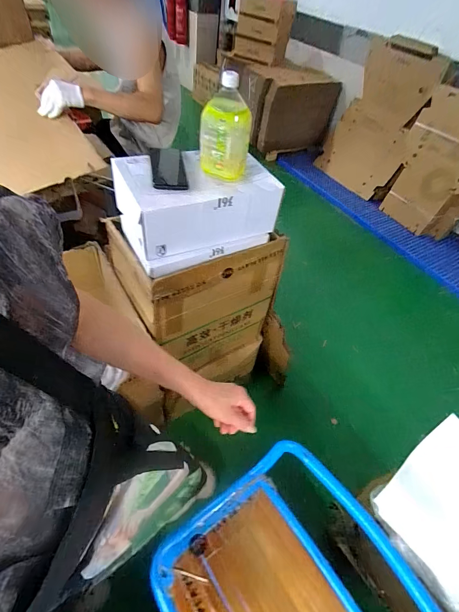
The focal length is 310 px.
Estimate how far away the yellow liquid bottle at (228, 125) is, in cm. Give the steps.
Endpoints: (229, 69), (221, 180)
Physical size ≈ 23.4 cm
Size in pixels = √((229 − 221)² + (180 − 69)²) = 111 px
Distance from the camera = focal length × physical size / size in pixels = 310 × 23.4 / 111 = 65.4 cm
